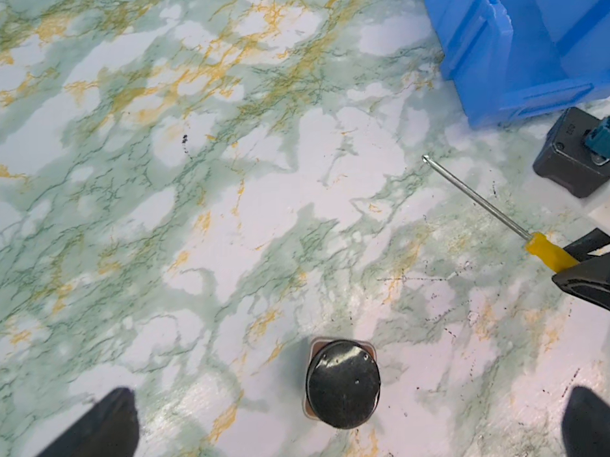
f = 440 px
**Question:** Can the hand, opened 2 centimeters, get around the black lid at (344, 378)? Return a boolean.
**Answer:** False

**Question:** Can you tell how far the blue bin at (543, 6) is from the camera? Reply in plain English.
**Answer:** 48.2 centimeters or so.

**Question:** Need to know the nearer one: the black lid at (344, 378) or the thin shaft at (426, 158). Reply in plain English.
**Answer:** Going with the black lid.

